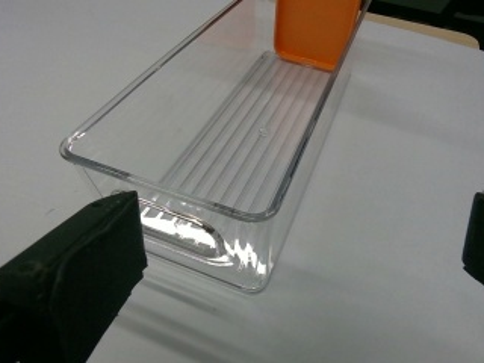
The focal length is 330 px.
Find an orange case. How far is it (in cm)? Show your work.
Pixel: (315, 21)
Edges: (274, 35), (350, 35)
Span in the image = 350 − 274 = 76 px
Physical span ≈ 7.4 cm
Depth = focal length × physical span ÷ span in the image = 330 × 7.4 ÷ 76 = 32.1 cm
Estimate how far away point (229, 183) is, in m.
0.22
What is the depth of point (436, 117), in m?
0.29
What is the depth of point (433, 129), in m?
0.28
